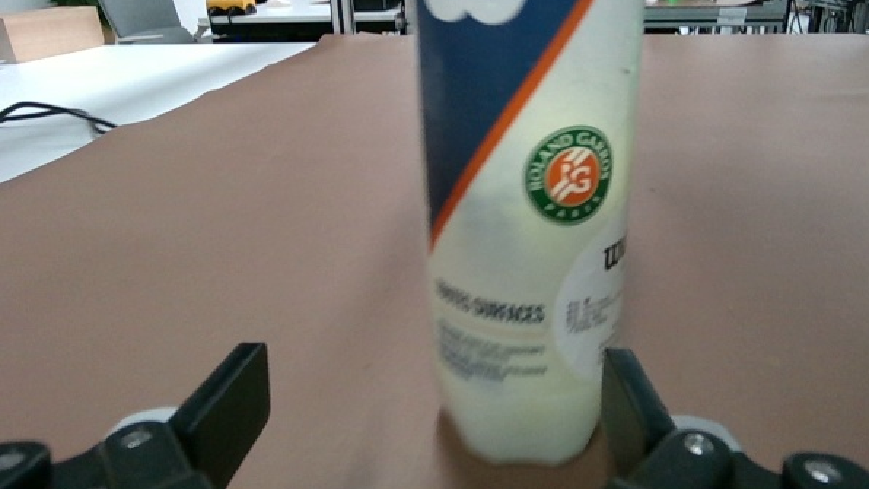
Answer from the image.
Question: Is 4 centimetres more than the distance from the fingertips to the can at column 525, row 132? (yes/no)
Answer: No

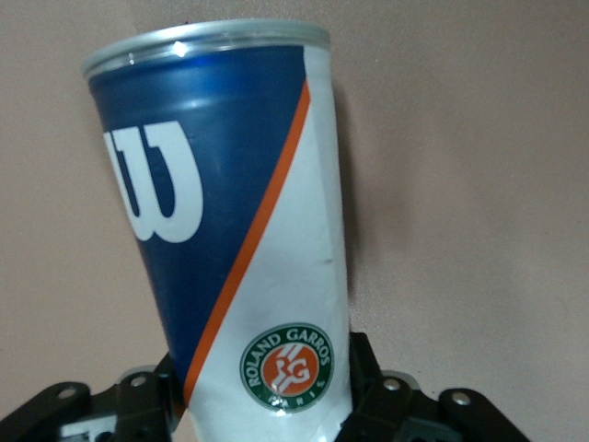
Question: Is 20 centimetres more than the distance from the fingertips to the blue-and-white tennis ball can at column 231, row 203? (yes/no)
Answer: Yes

